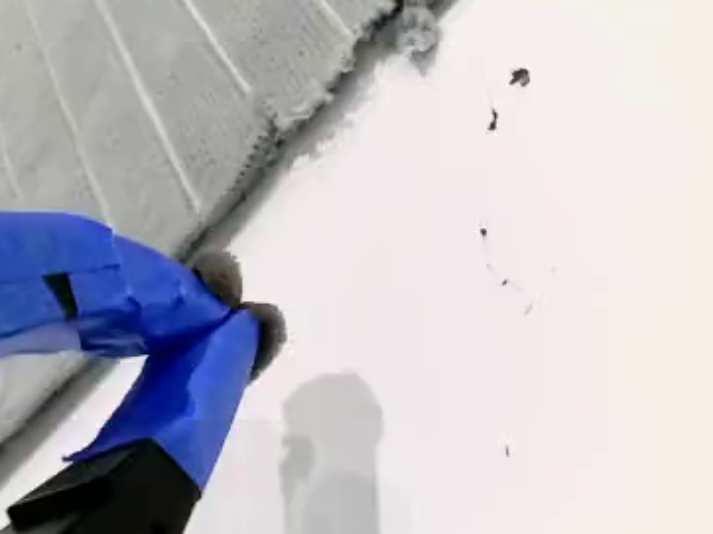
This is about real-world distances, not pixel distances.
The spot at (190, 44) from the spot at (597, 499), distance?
My estimate is 151 millimeters.
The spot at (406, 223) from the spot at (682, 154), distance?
My estimate is 50 millimeters.
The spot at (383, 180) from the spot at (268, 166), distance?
My estimate is 32 millimeters.
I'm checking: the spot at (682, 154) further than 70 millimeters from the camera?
yes
